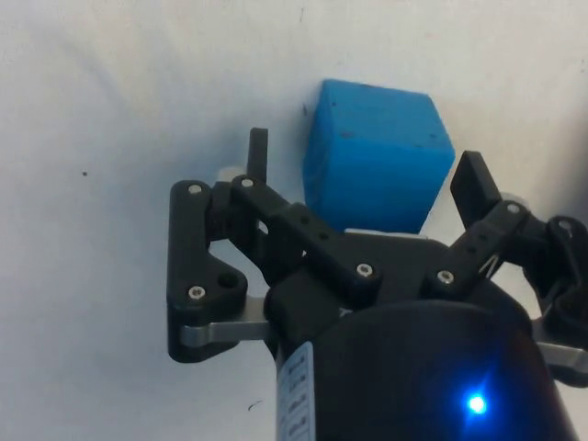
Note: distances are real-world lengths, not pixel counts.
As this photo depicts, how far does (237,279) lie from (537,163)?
0.202 m

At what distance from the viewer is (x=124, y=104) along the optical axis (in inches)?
10.01

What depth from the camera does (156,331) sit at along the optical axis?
0.357 m

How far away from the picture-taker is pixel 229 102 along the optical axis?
10.08 inches

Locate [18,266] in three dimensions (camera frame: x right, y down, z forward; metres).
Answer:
(-0.155, 0.020, 0.315)

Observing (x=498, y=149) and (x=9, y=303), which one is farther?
(x=9, y=303)

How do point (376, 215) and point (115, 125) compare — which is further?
point (115, 125)

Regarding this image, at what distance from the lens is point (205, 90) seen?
0.252 meters

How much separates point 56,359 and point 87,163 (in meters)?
0.163

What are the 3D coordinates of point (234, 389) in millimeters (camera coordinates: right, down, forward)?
(-44, 114, 403)

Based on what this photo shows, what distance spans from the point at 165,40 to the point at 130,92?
3.0cm

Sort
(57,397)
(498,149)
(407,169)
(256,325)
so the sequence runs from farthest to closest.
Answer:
(57,397), (498,149), (407,169), (256,325)

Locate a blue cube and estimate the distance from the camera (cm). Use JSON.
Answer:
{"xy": [377, 170], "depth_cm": 22.3}

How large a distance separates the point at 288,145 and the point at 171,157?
0.057 meters

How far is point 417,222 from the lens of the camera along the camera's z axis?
0.243m

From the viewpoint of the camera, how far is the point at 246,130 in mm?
266

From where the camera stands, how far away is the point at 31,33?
0.761 feet

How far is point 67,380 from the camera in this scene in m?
0.386
